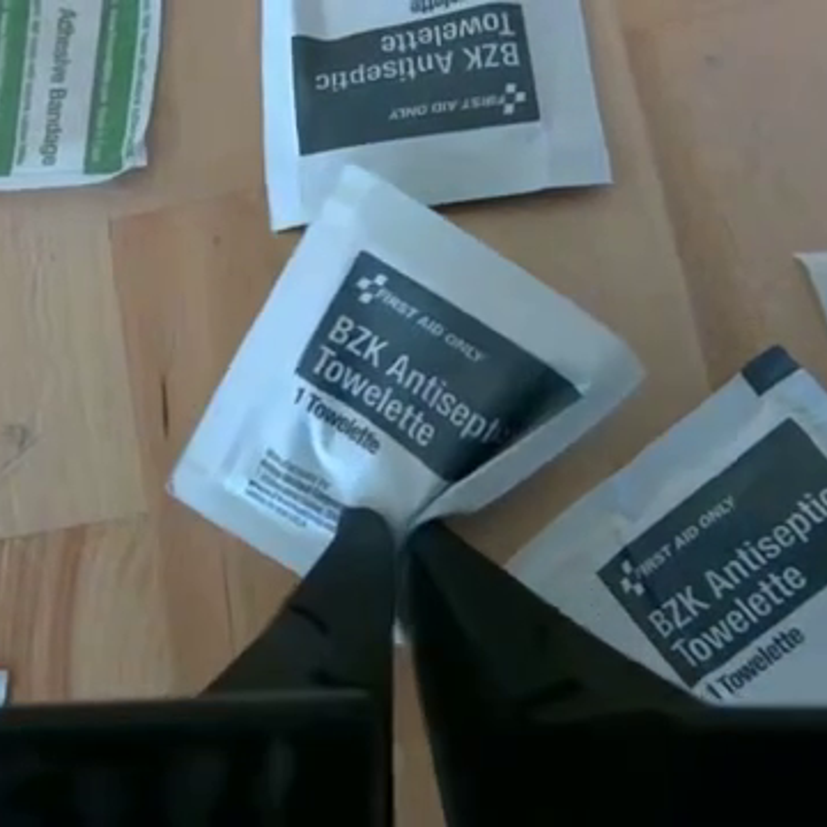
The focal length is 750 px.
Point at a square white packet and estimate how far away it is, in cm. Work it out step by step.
Pixel: (428, 90)
Endpoints: (264, 115), (591, 79)
Size in the image = √((591 − 264)² + (115 − 79)²) = 329 px
Actual size ≈ 5.1 cm
Depth = focal length × actual size / size in the image = 750 × 5.1 / 329 = 11.6 cm
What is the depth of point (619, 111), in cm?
11.3
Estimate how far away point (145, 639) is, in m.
0.11
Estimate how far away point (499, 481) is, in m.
0.10
